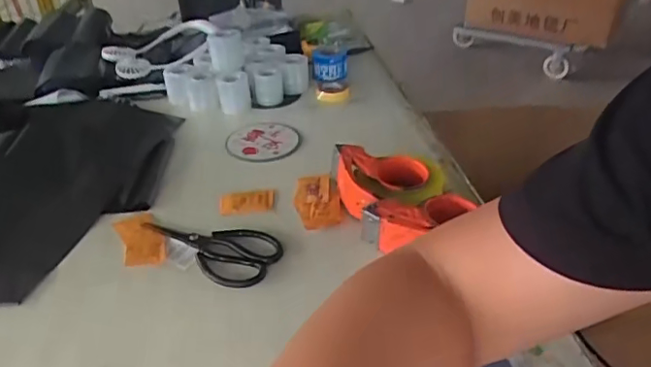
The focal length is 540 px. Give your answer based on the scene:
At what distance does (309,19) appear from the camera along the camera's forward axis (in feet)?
4.75

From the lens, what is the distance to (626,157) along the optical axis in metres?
0.25

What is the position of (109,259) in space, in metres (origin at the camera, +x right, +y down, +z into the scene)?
(-0.298, 0.105, 0.748)

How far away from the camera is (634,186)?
0.25 metres

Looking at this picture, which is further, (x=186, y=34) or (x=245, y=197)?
(x=186, y=34)

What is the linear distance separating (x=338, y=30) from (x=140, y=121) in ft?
1.90

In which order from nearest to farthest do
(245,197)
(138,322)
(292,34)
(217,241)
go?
(138,322) < (217,241) < (245,197) < (292,34)

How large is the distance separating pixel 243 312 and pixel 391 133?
598 millimetres

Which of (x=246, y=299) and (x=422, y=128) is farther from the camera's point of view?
(x=422, y=128)

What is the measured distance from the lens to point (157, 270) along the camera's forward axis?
0.75 meters

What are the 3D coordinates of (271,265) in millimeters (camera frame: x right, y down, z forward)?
(-73, 110, 731)

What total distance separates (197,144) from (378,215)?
456 millimetres

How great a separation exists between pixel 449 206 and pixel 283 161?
369 millimetres

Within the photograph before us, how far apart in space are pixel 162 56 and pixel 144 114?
27.1cm

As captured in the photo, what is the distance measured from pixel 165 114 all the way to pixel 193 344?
2.178ft

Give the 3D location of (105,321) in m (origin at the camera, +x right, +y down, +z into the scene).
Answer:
(-0.268, 0.168, 0.660)

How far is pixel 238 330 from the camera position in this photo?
64.9cm

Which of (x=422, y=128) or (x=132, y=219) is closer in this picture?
(x=132, y=219)

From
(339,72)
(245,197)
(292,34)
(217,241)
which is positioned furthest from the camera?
(292,34)

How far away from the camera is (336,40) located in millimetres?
1341

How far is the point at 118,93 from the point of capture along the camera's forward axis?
4.015ft

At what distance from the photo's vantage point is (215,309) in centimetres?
67.5

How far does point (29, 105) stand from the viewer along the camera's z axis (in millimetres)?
1155
